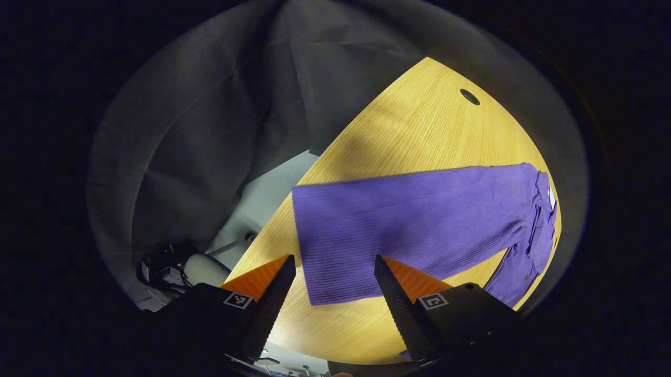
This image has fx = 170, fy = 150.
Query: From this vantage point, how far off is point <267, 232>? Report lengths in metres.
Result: The depth of point <267, 232> is 0.153 m.
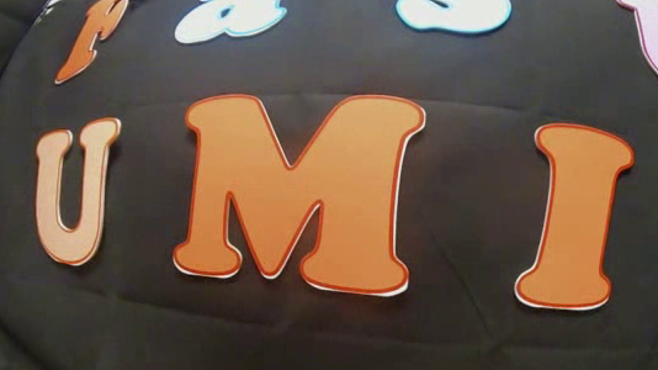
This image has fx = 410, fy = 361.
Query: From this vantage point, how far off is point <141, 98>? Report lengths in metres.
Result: The depth of point <141, 98> is 0.654 m.
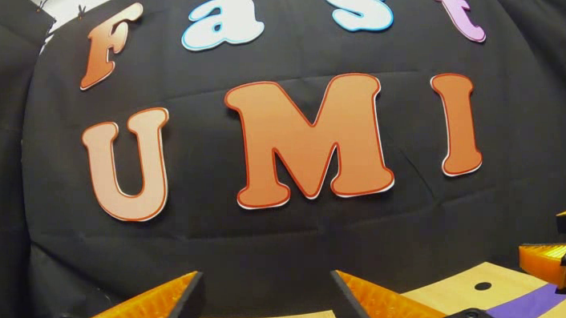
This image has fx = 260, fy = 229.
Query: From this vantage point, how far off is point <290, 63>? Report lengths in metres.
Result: The depth of point <290, 63> is 0.603 m.
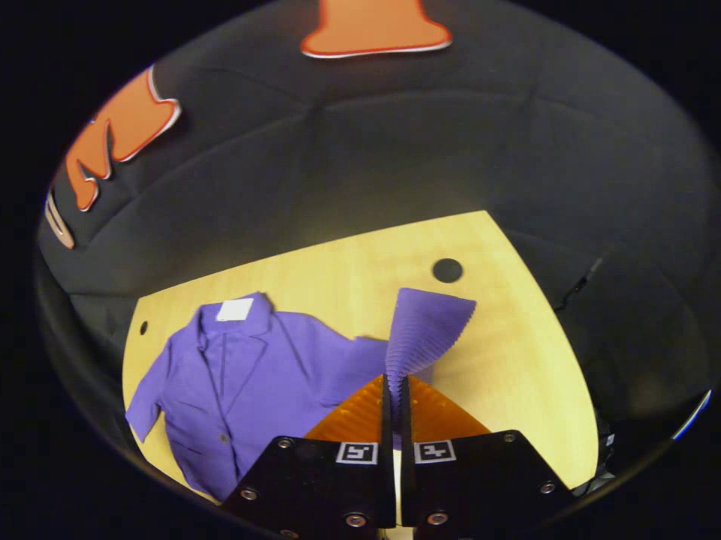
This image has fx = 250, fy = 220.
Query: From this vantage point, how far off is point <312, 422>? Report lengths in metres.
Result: The depth of point <312, 422> is 0.254 m.
